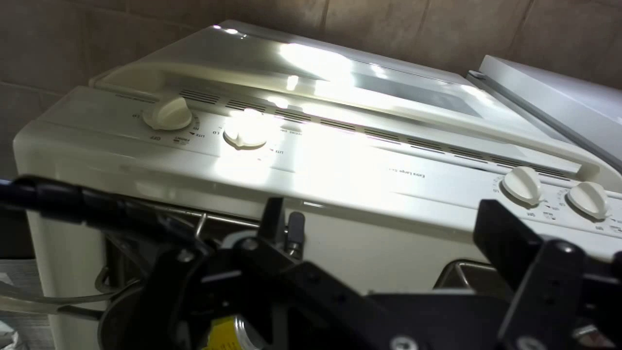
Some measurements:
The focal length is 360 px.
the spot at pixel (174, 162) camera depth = 359 millimeters
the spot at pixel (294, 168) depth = 389 millimeters
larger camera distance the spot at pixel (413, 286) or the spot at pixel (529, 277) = the spot at pixel (413, 286)
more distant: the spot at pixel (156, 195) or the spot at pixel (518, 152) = the spot at pixel (518, 152)
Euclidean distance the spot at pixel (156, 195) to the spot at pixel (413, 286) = 308 millimeters
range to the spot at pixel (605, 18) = 950 millimeters
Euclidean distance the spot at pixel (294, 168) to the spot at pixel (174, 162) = 123 millimeters
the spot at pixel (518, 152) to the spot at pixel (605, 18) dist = 797 millimeters
